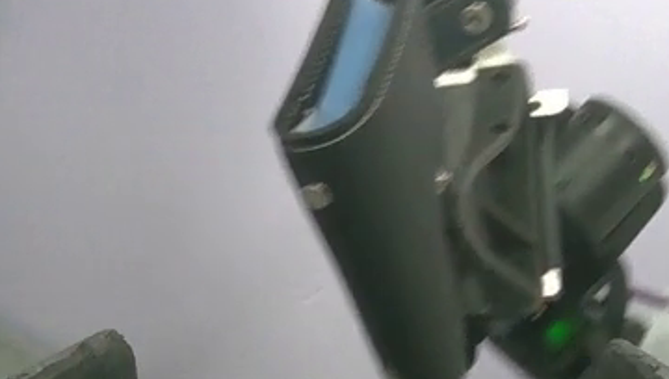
Which is further into the scene, the spot at pixel (158, 129) or the spot at pixel (409, 262)?
(A) the spot at pixel (158, 129)
(B) the spot at pixel (409, 262)
A
If you stretched a string from the spot at pixel (582, 121) straight to the spot at pixel (666, 60), how long would it be?
(A) 29 centimetres
(B) 19 centimetres
(C) 44 centimetres
C
Depth to the spot at pixel (357, 130), please.
(A) 17 centimetres
(B) 32 centimetres
A
Estimate the camera's range to the spot at pixel (582, 121).
(A) 40 centimetres
(B) 25 centimetres
A
Estimate the camera's range to the spot at pixel (666, 60).
(A) 232 centimetres
(B) 45 centimetres
(C) 78 centimetres
(D) 134 centimetres
C
Estimate how far from the lens the spot at pixel (30, 69) is.
(A) 98 centimetres
(B) 53 centimetres
A
